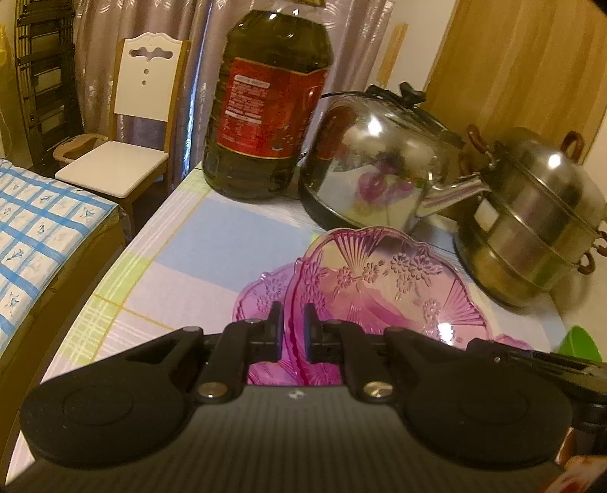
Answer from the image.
### What's the depth of the checked tablecloth near (213, 242) in this frame, in metres? Digits only.
0.36

### How far into the scene is the oil bottle near (265, 102), counting from the camera, in metres? Digits only.
0.34

### Tell me by how much the point at (298, 208) is farther from the camera than the point at (78, 338). Measure in metres. Digits only.
0.27

### What distance separates the white chair near (140, 94) from the camera, in metres? Digits only.
1.04

### what is distance between the checked tablecloth near (213, 242) and the point at (166, 162)
Measure in metres. Digits only.
1.01

### Is the separation between the point at (442, 91) and the camera under 0.3 metres?
no

### Estimate the distance that separates the point at (442, 91) and the point at (91, 319). Measure in metres. Digits only.
0.66

